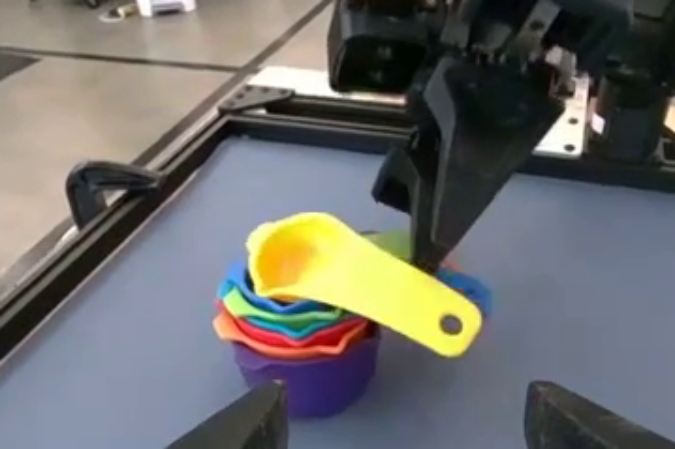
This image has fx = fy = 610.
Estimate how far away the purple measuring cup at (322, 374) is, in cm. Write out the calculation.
True size ≈ 6.9 cm
Opposite edges: (248, 384), (375, 368)
Apparent size = √((375 − 248)² + (384 − 368)²) = 128 px
Depth = focal length × true size ÷ apparent size = 610 × 6.9 ÷ 128 = 32.9 cm
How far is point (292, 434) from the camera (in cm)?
33.2
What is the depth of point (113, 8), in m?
3.751
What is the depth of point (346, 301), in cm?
28.9
